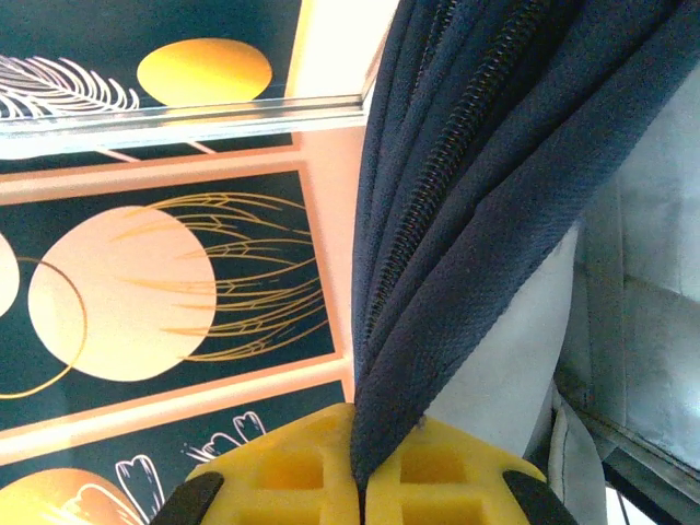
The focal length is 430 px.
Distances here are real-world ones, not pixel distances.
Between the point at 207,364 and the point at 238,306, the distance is 10 cm.
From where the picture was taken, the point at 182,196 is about 67 cm away.
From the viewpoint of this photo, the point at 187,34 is 52 cm away.
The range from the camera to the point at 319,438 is 7 cm.
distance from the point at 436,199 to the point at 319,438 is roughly 5 cm
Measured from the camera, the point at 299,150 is 73 cm away.
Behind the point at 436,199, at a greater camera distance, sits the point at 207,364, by 56 cm.
